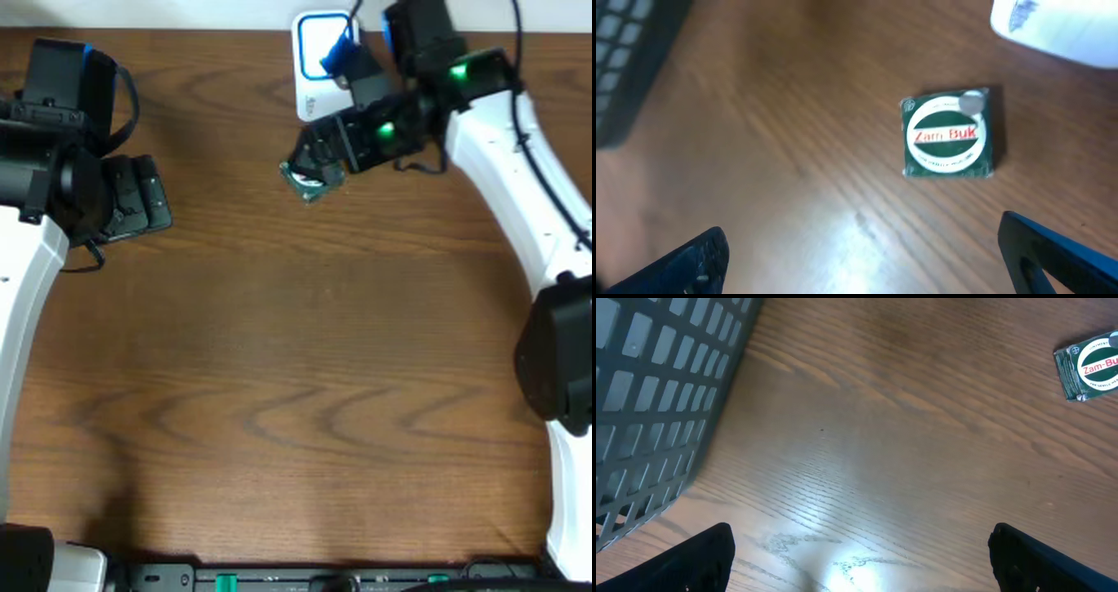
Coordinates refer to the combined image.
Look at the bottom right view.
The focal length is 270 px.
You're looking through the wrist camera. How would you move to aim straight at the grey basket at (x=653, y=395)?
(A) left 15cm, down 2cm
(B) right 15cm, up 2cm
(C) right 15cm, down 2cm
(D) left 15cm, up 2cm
D
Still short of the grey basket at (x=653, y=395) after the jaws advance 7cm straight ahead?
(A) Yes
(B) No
A
